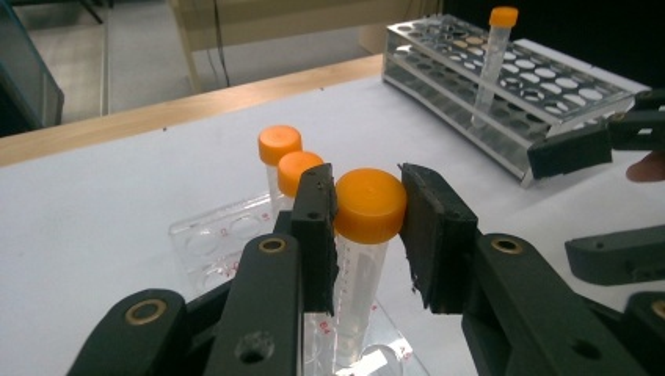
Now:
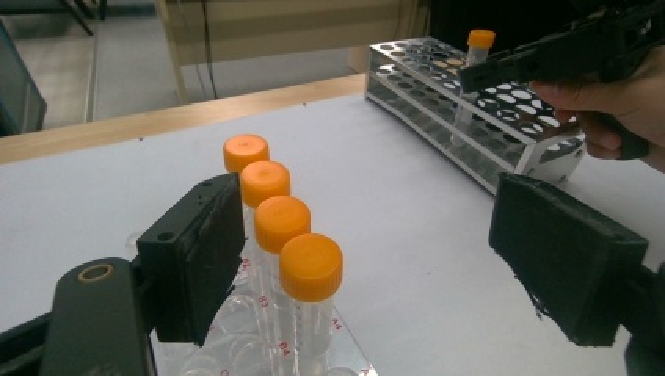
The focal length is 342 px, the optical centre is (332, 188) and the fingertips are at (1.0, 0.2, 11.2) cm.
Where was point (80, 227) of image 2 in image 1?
[118, 217]
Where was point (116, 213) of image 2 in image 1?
[150, 203]
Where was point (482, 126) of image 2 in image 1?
[503, 106]
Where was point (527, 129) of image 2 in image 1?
[551, 108]
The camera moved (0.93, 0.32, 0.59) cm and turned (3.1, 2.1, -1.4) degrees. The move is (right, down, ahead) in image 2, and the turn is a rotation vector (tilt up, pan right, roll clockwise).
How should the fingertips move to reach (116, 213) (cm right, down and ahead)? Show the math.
In image 1: (150, 203)
Lens distortion: small, but the parallax is too slight for a reliable depth
Depth by eye ≈ 28.4 cm
Right of the camera ≈ -18.1 cm
Down from the camera ≈ 2.1 cm
From the fingertips = (right, down, depth) - fingertips = (-18.1, 2.1, 28.4) - (1.0, 0.2, 11.2) = (-19.1, 1.9, 17.2) cm
Between the fingers? no
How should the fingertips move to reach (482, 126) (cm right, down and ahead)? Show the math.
In image 1: (503, 106)
Lens distortion: small
Corrected for the turn = (503, 106) rotated by (-3.1, -2.1, 1.4) degrees = (488, 130)
Shift in x = 488 - 482 = 6 px, too small to triangulate
Depth by eye ≈ 32.9 cm
Right of the camera = (x - centre x) * depth / focal length = (482 - 332) * 32.9 / 342 = 14.4 cm
Down from the camera = (y - centre y) * depth / focal length = (126 - 188) * 32.9 / 342 = -6.0 cm
From the fingertips = (right, down, depth) - fingertips = (14.4, -6.0, 32.9) - (1.0, 0.2, 11.2) = (13.4, -6.2, 21.7) cm
Between the fingers? no
